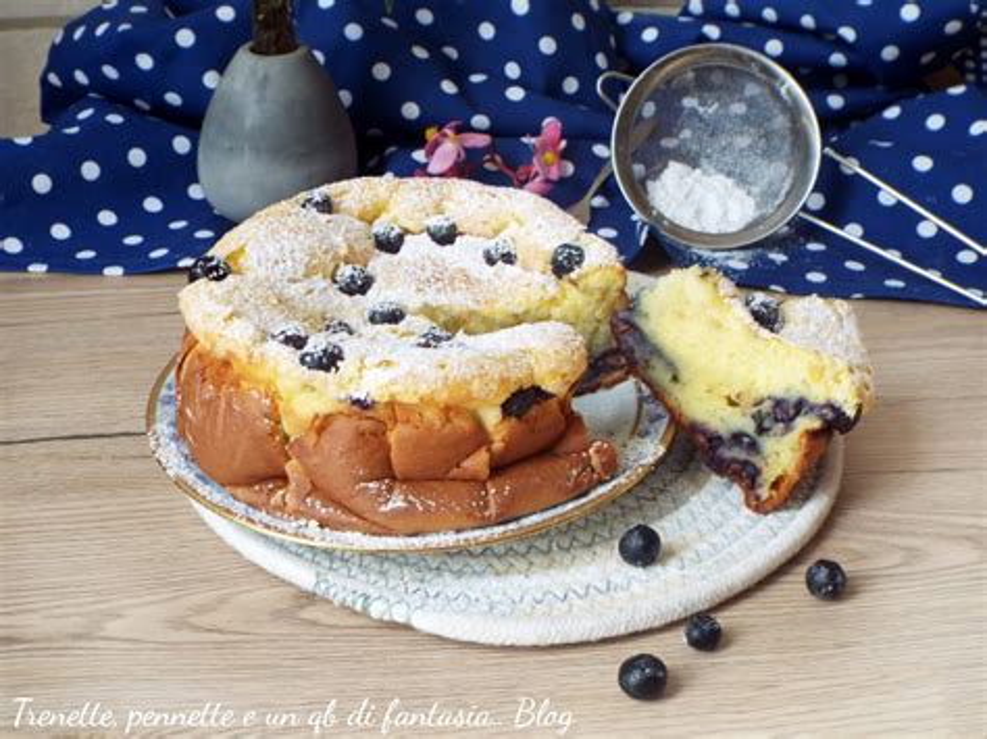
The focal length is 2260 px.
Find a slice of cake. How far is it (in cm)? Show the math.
Location: (748, 375)
Edge pixels: (636, 300), (846, 431)
Apparent size = √((846 - 636)² + (431 - 300)²) = 248 px
Real size ≈ 8.9 cm
Distance from the camera = focal length · real size / apparent size = 2260 · 8.9 / 248 = 81.1 cm
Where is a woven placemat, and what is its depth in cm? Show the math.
Location: (571, 563)
Edge pixels: (221, 538), (815, 531)
Apparent size = √((815 - 221)² + (538 - 531)²) = 594 px
Real size ≈ 20.7 cm
Distance from the camera = focal length · real size / apparent size = 2260 · 20.7 / 594 = 78.8 cm
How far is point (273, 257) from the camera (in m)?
0.834
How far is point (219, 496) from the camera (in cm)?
79.6
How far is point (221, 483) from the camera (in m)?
0.800
